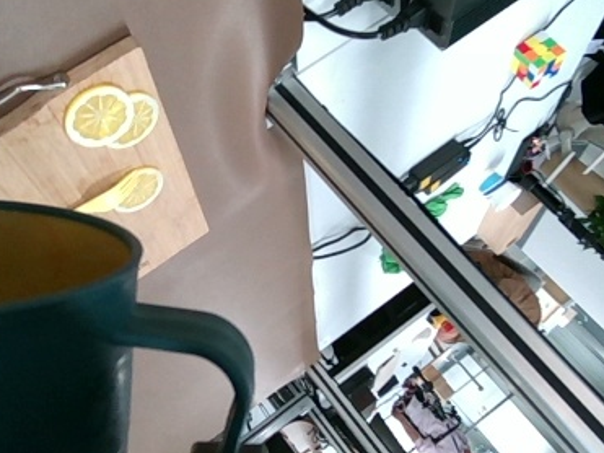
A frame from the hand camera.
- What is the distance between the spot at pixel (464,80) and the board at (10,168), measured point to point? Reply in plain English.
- Straight line: 74.1 cm.
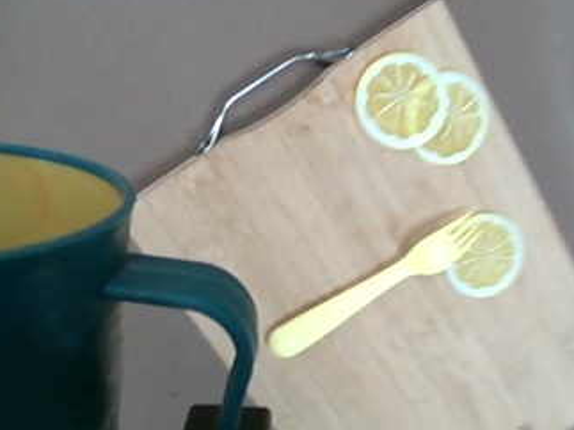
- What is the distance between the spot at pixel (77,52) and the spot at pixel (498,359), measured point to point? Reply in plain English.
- Straight line: 35.0 cm.
